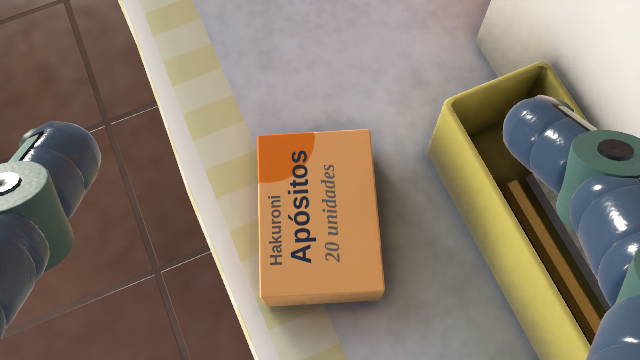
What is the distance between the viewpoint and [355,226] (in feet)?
0.830

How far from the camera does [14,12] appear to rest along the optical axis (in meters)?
1.322

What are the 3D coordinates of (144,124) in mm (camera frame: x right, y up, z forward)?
(-362, 115, 1214)

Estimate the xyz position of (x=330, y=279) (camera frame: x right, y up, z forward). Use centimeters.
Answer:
(0.4, -4.1, 24.5)

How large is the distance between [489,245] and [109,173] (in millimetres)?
1047

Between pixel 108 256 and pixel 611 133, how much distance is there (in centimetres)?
113.7

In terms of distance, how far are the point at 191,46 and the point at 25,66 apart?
1.127 metres

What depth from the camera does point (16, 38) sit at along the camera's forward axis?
1297 millimetres

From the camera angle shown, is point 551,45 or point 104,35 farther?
point 104,35

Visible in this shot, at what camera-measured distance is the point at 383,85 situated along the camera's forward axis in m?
0.302

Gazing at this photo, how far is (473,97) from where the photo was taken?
0.807ft

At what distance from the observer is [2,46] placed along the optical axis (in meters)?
1.290

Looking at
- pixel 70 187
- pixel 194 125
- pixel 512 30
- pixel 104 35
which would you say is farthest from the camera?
pixel 104 35

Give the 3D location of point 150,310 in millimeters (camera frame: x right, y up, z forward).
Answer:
(-311, -239, 1078)

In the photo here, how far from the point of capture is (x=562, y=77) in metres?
0.248

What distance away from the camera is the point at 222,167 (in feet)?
0.944

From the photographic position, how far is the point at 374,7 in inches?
12.58

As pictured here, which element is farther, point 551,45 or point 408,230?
point 408,230

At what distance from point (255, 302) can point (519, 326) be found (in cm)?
11.7

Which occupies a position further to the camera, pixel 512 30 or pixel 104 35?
pixel 104 35

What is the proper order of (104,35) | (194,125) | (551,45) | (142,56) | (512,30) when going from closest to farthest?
(551,45) < (512,30) < (194,125) < (142,56) < (104,35)

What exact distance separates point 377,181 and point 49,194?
217mm

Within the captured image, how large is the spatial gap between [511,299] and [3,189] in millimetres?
224
